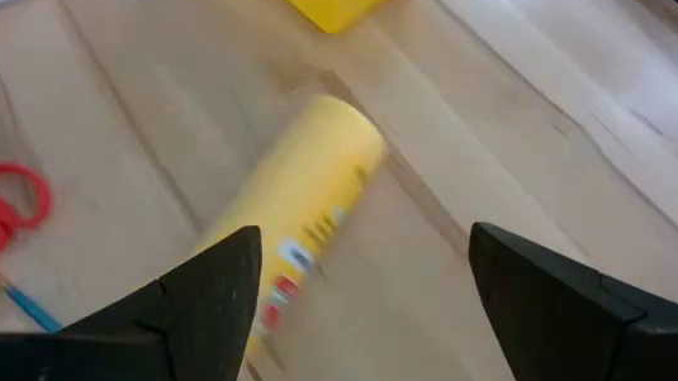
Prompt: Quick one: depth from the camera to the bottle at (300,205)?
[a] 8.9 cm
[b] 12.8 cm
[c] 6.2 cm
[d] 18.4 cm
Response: d

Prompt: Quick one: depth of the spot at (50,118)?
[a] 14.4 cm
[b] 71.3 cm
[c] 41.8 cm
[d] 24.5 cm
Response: d

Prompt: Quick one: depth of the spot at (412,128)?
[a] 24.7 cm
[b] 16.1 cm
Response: a

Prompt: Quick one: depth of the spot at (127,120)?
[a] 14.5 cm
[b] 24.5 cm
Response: b

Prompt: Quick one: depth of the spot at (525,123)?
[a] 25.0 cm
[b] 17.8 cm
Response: a

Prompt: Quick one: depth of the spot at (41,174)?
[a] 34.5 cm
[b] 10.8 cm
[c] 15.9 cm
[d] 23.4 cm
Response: d

